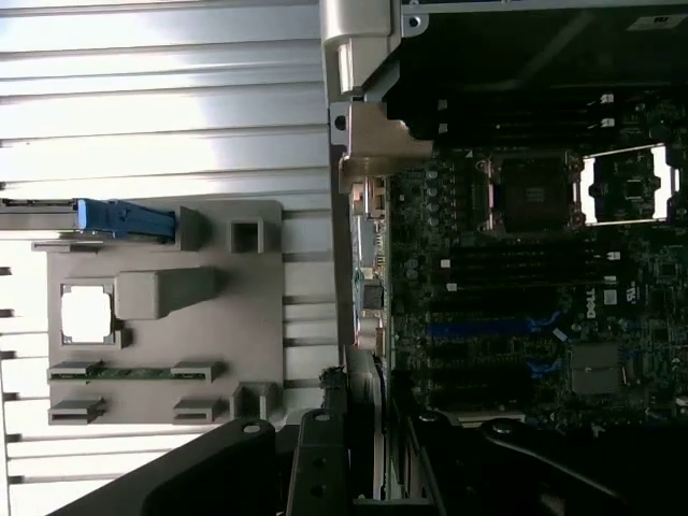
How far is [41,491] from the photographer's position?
15.96 inches

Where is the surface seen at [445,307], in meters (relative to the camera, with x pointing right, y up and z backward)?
(0.092, -0.040, -0.378)

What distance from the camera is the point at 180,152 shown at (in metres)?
0.396

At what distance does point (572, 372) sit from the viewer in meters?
0.379

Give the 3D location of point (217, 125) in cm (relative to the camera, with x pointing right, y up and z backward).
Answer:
(-11.7, 12.9, -39.5)

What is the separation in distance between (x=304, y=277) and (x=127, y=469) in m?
0.252

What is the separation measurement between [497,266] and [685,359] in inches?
7.68

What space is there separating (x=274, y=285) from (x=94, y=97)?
247 mm

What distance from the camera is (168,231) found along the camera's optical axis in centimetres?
34.4

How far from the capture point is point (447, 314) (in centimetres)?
37.8

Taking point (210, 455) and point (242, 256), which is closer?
point (210, 455)

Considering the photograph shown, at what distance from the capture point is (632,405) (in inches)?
15.05

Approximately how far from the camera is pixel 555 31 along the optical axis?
0.276 meters

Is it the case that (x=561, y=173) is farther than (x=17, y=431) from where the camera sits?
No

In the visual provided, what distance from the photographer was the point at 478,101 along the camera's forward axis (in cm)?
37.3

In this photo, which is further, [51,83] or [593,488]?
[51,83]

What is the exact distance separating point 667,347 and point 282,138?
402 mm

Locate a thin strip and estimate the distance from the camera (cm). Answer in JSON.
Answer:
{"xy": [378, 441], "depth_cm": 13.2}
